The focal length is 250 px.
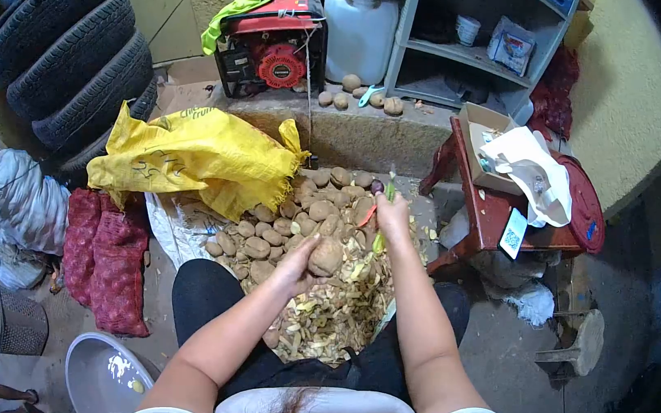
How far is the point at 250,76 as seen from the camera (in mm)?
746

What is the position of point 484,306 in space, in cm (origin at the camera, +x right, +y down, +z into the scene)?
(68.9, 44.2, 89.8)

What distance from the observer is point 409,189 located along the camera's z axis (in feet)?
3.536

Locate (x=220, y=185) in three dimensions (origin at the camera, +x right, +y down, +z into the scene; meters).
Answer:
(-0.365, -0.071, 0.778)

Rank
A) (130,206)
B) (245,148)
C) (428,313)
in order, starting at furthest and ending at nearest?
(130,206), (245,148), (428,313)

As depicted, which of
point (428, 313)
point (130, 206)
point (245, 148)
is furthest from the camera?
point (130, 206)

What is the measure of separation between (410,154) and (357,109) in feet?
0.982

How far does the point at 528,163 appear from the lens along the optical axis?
1.799 feet

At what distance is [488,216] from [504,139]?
10.78 inches

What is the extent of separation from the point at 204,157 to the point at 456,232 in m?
0.937

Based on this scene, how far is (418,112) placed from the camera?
83.5cm

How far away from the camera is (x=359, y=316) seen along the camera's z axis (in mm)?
741

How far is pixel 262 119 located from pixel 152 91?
25.00 inches

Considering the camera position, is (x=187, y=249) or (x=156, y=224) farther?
(x=187, y=249)

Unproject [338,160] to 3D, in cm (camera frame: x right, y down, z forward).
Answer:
(3.5, -19.0, 102.8)

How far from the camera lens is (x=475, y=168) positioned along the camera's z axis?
23.33 inches

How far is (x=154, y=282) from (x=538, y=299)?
174.5 centimetres

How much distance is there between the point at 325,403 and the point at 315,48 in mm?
834

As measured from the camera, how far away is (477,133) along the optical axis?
0.685 metres

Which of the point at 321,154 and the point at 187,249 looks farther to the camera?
the point at 321,154

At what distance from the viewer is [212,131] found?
24.62 inches

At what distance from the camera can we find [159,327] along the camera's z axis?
29.08 inches
